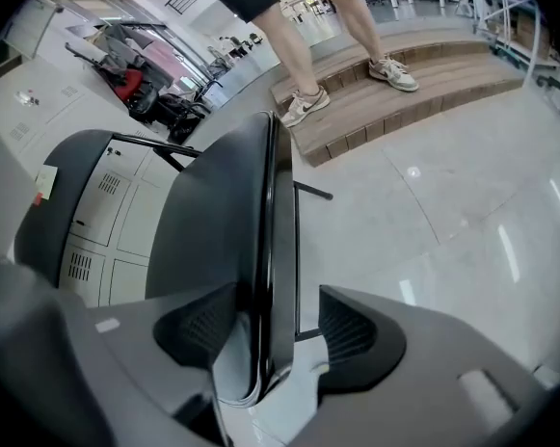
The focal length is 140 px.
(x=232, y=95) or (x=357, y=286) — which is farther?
(x=232, y=95)

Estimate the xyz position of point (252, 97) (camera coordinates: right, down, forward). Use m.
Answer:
(-0.191, -0.856, 0.787)

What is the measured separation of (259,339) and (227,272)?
5.0 centimetres

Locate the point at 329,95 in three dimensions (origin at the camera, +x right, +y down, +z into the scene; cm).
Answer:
(24.7, -63.1, 55.5)

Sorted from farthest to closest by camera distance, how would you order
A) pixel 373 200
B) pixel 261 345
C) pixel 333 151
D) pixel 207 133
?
1. pixel 207 133
2. pixel 333 151
3. pixel 373 200
4. pixel 261 345

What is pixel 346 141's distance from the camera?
1.622ft

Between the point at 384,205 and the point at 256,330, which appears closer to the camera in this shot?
the point at 256,330

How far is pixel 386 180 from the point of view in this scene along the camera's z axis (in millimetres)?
440

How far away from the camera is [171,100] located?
77.5 centimetres

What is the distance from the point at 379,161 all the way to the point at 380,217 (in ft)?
0.74

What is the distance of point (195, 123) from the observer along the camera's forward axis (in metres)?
1.04

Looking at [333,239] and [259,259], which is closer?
[259,259]

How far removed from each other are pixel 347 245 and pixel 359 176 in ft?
0.87

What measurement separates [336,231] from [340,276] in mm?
154

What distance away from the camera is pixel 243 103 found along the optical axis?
811 mm

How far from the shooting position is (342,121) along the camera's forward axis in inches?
18.96

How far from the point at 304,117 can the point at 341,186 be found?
0.38 metres

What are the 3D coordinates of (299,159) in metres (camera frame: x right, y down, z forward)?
(0.095, -0.315, 0.674)

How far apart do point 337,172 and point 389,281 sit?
17.15 inches

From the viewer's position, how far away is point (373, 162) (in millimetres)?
480

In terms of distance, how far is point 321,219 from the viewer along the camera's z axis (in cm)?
53.4

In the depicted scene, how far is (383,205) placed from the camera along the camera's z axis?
16.92 inches

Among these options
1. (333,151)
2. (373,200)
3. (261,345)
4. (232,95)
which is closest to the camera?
(261,345)
